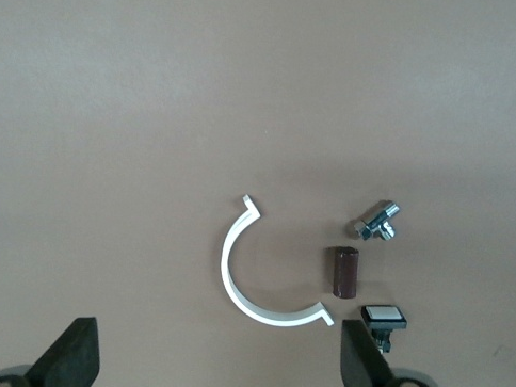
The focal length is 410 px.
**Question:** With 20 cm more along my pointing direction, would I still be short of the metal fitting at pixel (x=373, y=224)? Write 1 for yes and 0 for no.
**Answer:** 1

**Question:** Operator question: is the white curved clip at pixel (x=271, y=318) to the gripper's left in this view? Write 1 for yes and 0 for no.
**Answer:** 0

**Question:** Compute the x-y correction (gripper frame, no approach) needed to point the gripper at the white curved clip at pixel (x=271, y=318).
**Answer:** 4.3 cm right; 13.9 cm down

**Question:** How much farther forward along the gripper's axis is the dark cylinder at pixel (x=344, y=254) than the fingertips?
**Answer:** about 35.1 cm

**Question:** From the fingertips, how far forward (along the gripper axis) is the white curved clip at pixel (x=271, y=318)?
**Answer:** about 35.8 cm

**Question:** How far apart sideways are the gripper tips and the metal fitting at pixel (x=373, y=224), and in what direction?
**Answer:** 16.9 cm right

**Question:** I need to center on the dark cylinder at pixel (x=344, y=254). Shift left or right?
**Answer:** right

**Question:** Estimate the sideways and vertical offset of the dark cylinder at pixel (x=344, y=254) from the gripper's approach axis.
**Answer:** 13.4 cm right; 5.3 cm down

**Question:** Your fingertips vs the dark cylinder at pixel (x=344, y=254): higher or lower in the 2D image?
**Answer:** lower

